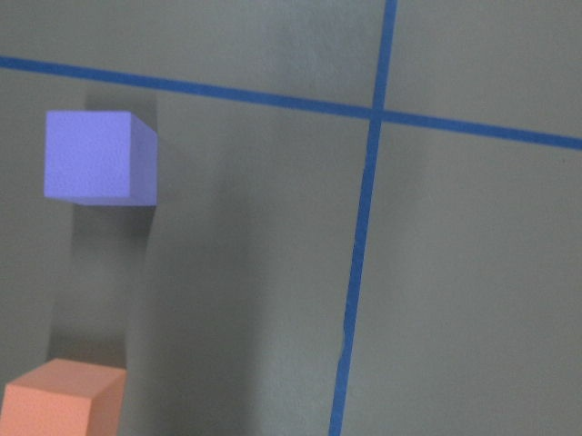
i need the depth for the spot at (326,293)
Answer: 35.2 cm
i need the depth for the spot at (78,236)
Answer: 35.1 cm
i need the depth for the spot at (452,259)
Answer: 35.4 cm
i need the depth for the spot at (215,54)
Answer: 35.9 cm
i need the depth for the spot at (19,68)
Answer: 35.7 cm
i need the depth for the spot at (45,302)
Answer: 34.8 cm
What's the range from the camera to the spot at (75,25)?
Answer: 35.9 cm
Distance of the spot at (326,293) relative to the spot at (45,302)?
Answer: 23.3 cm
